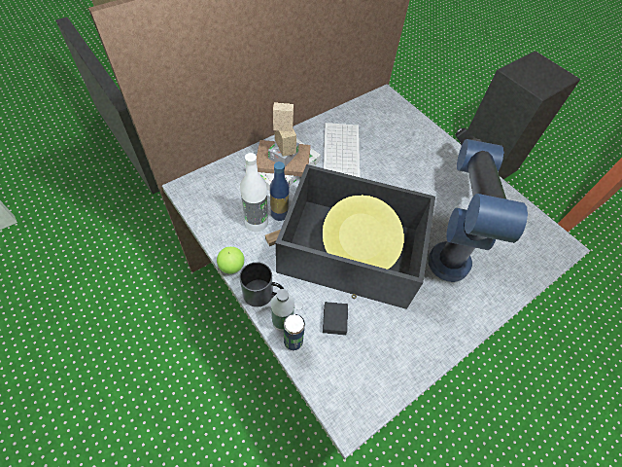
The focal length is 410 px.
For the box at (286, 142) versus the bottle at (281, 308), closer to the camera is the bottle.
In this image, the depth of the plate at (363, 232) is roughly 4.1 feet.
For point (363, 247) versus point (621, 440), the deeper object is point (621, 440).
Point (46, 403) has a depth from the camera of 5.2 feet.
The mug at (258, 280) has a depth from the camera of 4.0 feet.
